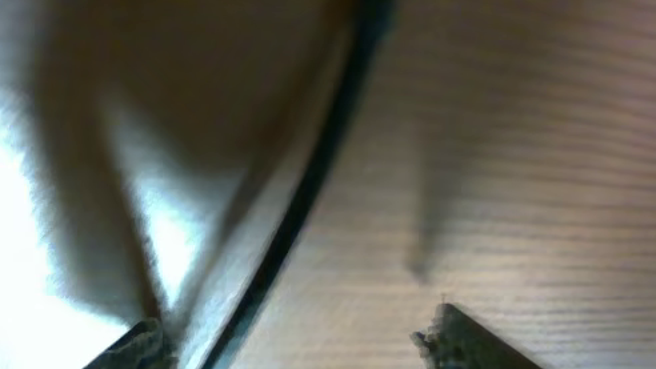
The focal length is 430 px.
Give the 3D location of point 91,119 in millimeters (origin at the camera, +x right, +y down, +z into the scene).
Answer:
(-40, -11, 69)

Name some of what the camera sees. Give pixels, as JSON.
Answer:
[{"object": "thin black charger cable", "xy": [304, 208]}]

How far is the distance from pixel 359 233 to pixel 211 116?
0.142 feet

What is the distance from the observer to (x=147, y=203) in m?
0.08

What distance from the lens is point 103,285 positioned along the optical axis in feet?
0.28

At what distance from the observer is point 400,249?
106 mm

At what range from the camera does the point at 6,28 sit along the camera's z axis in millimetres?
60

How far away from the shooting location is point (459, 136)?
0.10 m

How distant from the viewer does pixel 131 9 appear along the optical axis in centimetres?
6.4

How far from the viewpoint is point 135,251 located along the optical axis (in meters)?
0.08

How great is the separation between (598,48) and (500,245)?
0.166ft

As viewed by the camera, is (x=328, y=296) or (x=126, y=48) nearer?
(x=126, y=48)

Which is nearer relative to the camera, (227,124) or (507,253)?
(227,124)

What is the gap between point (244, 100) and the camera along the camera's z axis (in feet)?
0.25

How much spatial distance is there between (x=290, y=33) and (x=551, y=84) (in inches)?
2.32

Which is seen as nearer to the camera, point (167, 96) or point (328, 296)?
point (167, 96)

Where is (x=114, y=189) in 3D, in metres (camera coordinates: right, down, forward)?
(-0.039, 0.001, 0.076)

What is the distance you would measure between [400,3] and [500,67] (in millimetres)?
27
